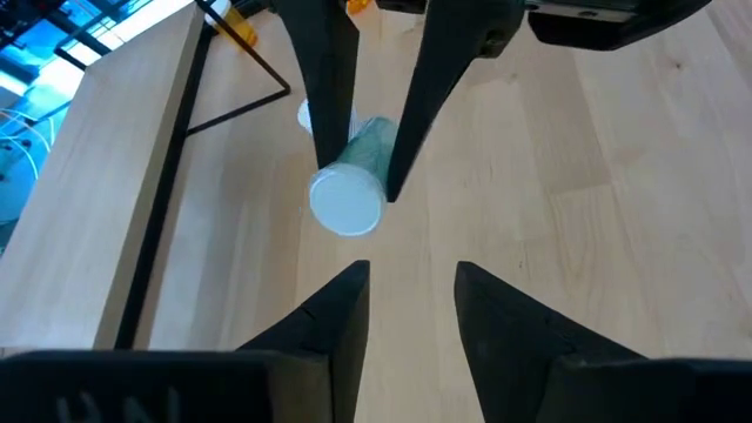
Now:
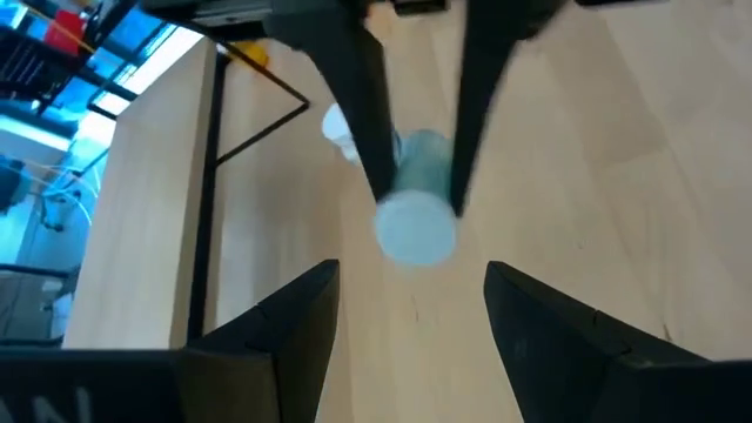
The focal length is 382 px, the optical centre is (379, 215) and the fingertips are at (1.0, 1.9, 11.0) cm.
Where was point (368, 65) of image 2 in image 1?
[339, 43]
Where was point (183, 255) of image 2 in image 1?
[135, 220]
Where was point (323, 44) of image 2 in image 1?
[300, 14]
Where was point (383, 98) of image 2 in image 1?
[350, 80]
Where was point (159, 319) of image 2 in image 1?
[93, 295]
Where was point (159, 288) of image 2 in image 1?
[103, 251]
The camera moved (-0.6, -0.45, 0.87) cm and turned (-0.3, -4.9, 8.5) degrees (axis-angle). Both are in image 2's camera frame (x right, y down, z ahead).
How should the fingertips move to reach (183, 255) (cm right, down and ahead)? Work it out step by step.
In image 1: (135, 220)
Lens distortion: small
With the camera's turn undone = (135, 220) rotated by (0.3, 4.9, -8.5) degrees = (182, 250)
Parallax in y = 250 - 255 = -5 px, too small to triangulate
Depth: about 29.3 cm
Right of the camera: about -15.2 cm
Down from the camera: about 3.1 cm
From the fingertips = (right, down, depth) - fingertips = (-15.2, 3.1, 29.3) - (1.0, 1.9, 11.0) = (-16.2, 1.2, 18.3) cm
Between the fingers? no
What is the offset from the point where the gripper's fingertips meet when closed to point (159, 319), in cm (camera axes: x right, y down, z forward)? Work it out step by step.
In image 1: (93, 295)
Lens distortion: small
With the camera's turn undone = (93, 295) rotated by (0.3, 4.9, -8.5) degrees = (155, 325)
Parallax in y = 325 - 319 = 6 px, too small to triangulate
Depth: about 28.1 cm
Right of the camera: about -16.4 cm
Down from the camera: about 7.8 cm
From the fingertips = (right, down, depth) - fingertips = (-16.4, 7.8, 28.1) - (1.0, 1.9, 11.0) = (-17.4, 5.9, 17.1) cm
Between the fingers? no
